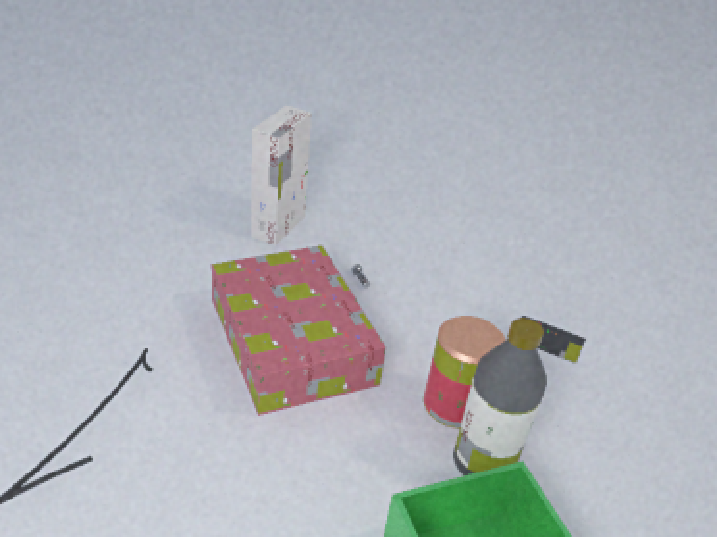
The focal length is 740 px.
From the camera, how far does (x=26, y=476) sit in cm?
71.4

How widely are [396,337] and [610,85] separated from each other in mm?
1012

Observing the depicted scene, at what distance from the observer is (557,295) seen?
1036 mm

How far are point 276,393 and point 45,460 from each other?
0.24 metres

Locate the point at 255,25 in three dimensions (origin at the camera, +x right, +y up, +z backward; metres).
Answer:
(-0.242, 0.570, -1.743)

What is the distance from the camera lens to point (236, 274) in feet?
2.96

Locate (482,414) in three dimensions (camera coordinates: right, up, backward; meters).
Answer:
(0.120, -0.142, -0.716)

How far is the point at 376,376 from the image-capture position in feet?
2.79

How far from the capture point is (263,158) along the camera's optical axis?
0.99m

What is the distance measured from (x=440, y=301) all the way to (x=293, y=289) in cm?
21.9

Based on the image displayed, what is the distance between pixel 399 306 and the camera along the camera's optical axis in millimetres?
983

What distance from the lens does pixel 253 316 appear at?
0.84 m

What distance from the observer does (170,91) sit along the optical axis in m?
1.43

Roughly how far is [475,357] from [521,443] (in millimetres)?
96
